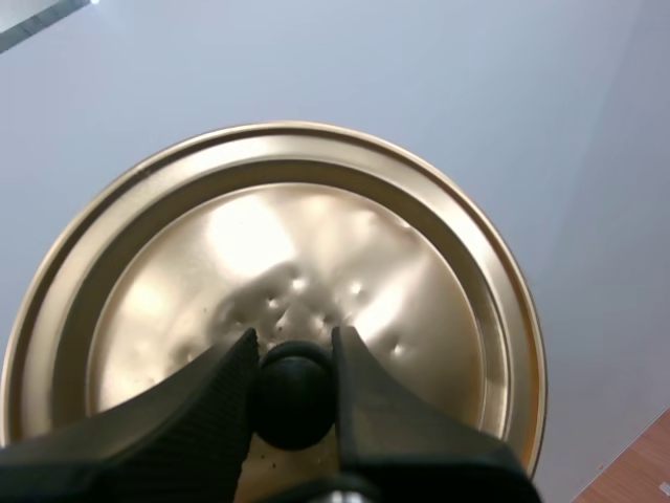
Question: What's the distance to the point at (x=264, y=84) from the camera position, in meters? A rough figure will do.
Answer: The point at (x=264, y=84) lies at roughly 0.34 m from the camera.

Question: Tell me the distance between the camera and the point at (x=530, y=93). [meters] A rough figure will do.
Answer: The distance from the camera to the point at (x=530, y=93) is 0.43 m.

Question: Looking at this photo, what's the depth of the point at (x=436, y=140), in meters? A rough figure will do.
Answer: The picture puts the point at (x=436, y=140) at a depth of 0.40 m.

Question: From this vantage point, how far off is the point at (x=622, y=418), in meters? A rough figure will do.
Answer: The range from the camera to the point at (x=622, y=418) is 0.58 m.

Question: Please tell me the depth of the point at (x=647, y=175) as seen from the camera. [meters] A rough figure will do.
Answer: The depth of the point at (x=647, y=175) is 0.51 m.

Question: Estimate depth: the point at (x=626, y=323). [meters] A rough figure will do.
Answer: From the viewpoint of this photo, the point at (x=626, y=323) is 0.54 m away.

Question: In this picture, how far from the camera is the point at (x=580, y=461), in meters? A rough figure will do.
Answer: The depth at the point at (x=580, y=461) is 0.57 m.

